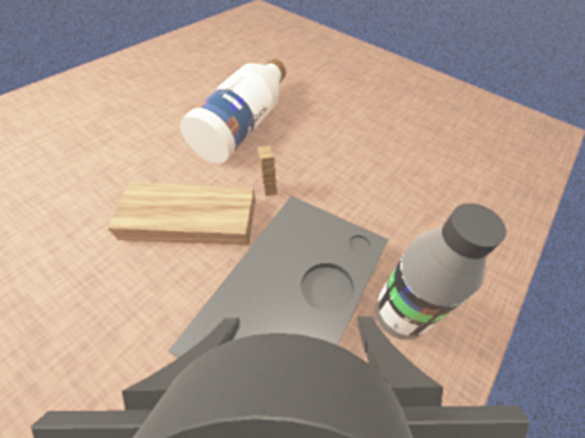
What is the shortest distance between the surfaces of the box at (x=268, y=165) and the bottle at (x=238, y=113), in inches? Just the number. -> 1.9
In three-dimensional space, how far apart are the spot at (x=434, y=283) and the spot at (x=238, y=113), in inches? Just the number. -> 11.6
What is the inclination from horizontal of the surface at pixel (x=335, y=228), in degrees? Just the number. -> 0
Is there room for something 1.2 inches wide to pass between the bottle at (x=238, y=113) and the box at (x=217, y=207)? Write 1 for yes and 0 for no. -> 1
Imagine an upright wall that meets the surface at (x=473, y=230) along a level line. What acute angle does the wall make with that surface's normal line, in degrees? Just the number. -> 0
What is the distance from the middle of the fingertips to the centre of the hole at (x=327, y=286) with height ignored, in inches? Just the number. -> 2.8
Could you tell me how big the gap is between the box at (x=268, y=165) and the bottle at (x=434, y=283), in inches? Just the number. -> 6.5
